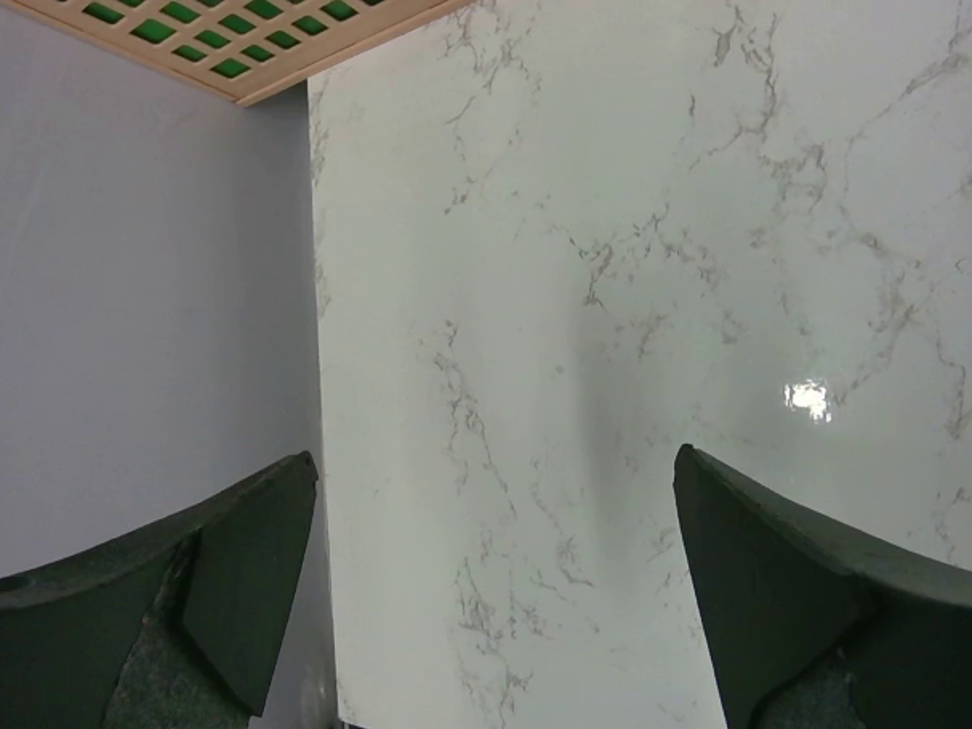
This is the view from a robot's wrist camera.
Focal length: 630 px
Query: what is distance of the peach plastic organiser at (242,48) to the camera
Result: It's 31.9 cm away.
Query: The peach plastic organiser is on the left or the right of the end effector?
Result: Left, that's it.
